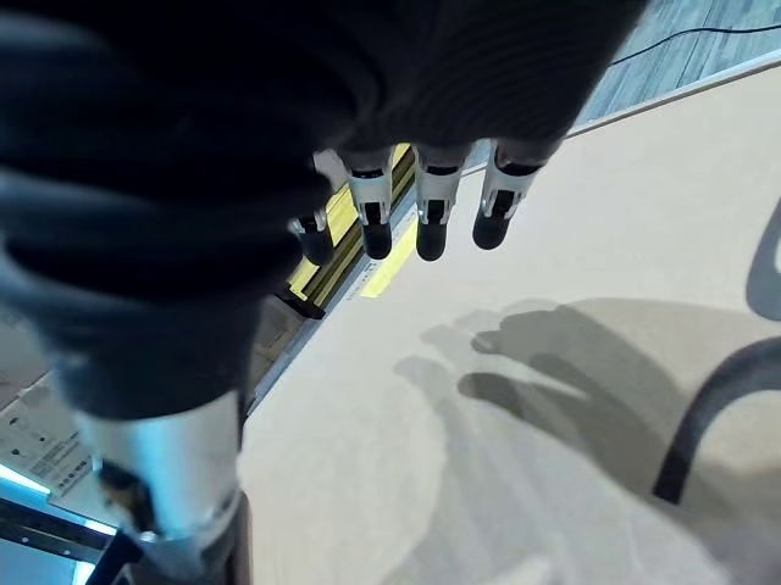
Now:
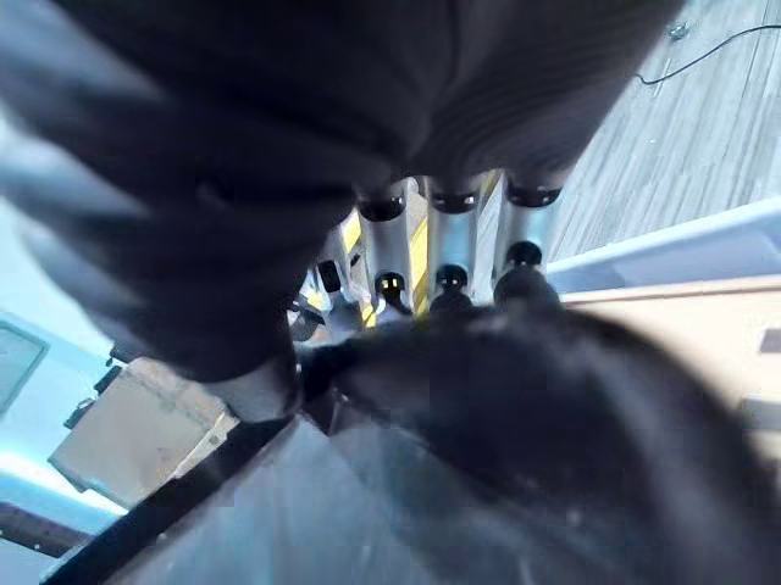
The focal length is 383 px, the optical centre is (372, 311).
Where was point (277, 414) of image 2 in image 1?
on the gripper
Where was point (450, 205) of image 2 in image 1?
on the gripper
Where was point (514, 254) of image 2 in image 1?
moved
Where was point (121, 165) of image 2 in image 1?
on the gripper
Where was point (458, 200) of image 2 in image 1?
on the gripper
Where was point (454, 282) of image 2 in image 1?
moved
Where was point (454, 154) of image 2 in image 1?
on the gripper
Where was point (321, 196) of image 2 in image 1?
on the gripper
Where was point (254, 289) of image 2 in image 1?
on the gripper
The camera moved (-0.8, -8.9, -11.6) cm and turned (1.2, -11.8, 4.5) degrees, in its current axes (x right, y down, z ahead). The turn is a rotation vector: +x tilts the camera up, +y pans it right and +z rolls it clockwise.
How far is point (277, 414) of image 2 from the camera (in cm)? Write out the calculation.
Same point in image 1: it moves with the camera, so can't triangulate
Depth by eye: about 10.3 cm
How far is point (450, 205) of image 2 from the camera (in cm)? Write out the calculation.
Same point in image 1: it moves with the camera, so can't triangulate
Depth by eye: about 11.5 cm
